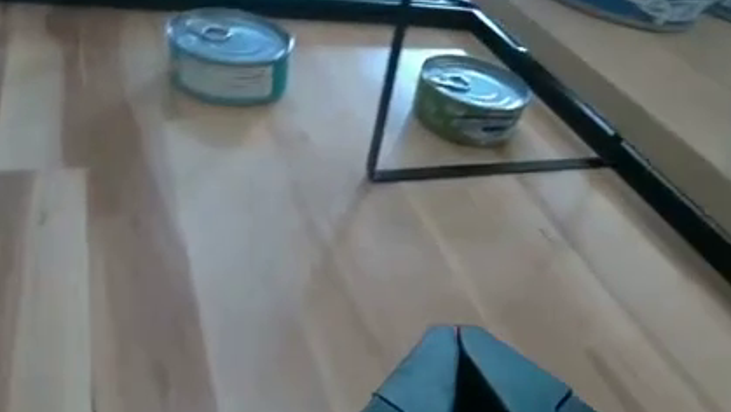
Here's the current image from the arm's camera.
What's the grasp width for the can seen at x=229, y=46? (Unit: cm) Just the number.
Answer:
7.7
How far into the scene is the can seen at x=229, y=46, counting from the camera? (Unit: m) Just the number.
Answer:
0.388
